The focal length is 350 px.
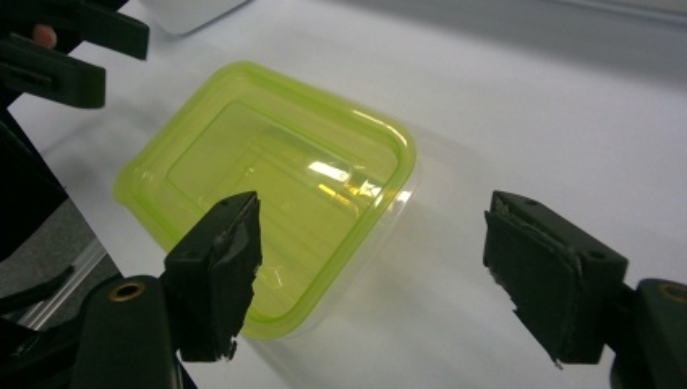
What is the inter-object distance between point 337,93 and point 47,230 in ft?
5.127

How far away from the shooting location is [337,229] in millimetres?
201

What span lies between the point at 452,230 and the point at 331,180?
78mm

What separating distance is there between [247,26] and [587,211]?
0.305 m

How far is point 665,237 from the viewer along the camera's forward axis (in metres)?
0.150

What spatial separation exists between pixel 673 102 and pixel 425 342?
0.556 ft

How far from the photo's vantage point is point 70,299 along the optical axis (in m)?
1.145

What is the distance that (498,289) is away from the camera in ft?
0.528

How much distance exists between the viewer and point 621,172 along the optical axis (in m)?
0.167

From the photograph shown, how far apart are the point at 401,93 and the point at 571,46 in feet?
0.335

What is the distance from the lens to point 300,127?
0.806 feet

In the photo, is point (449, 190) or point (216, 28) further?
point (216, 28)

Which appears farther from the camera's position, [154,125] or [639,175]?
[154,125]

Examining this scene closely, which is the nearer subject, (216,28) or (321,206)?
(321,206)

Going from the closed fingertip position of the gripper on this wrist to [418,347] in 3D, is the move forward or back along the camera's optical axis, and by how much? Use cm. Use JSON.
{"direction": "forward", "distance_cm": 4.8}

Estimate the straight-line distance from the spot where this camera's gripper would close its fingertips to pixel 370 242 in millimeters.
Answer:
81

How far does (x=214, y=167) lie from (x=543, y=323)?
0.229 m

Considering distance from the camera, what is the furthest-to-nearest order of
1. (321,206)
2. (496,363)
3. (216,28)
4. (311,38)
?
(216,28) > (311,38) > (321,206) > (496,363)

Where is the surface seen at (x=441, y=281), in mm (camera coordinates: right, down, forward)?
(48, 42, 171)

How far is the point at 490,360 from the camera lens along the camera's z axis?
0.150 metres

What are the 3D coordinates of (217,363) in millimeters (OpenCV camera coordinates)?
(-67, 91, 188)

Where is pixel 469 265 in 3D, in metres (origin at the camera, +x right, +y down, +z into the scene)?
(0.061, 0.034, 0.170)

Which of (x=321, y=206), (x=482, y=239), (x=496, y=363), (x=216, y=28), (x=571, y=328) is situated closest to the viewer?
(x=571, y=328)

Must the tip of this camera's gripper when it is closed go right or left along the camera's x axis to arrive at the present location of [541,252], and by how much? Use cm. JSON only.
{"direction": "right", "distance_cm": 3.4}

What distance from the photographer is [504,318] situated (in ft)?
0.509

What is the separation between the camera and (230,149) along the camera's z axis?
0.257m

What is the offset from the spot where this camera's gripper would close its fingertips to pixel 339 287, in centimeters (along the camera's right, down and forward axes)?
(-1.1, 4.3, 7.3)
